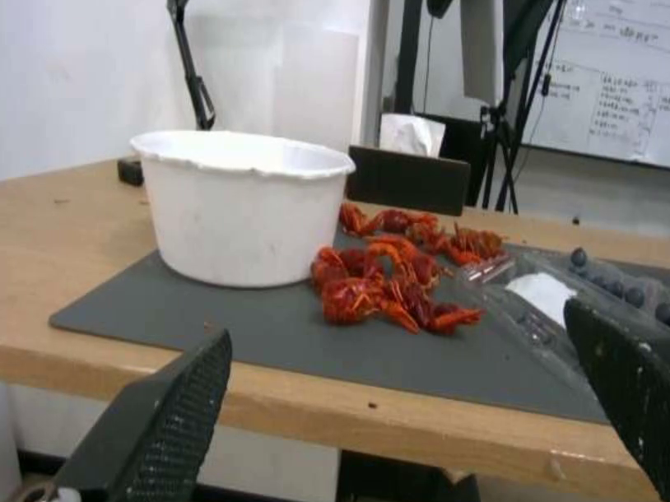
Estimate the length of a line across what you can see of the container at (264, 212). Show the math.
Actual span: about 18.0 cm
Endpoints: (149, 199), (336, 221)
Span in pixels = sqrt((336 - 149)^2 + (221 - 199)^2) = 188 px
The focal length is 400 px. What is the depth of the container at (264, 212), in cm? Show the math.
Depth = focal length * actual span / span in pixels = 400 * 18.0 / 188 = 38.3 cm
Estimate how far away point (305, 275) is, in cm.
41.3
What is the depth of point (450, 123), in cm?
259.5
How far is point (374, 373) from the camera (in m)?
0.298
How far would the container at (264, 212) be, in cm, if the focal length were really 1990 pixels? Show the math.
Depth = focal length * actual span / span in pixels = 1990 * 18.0 / 188 = 190.5 cm
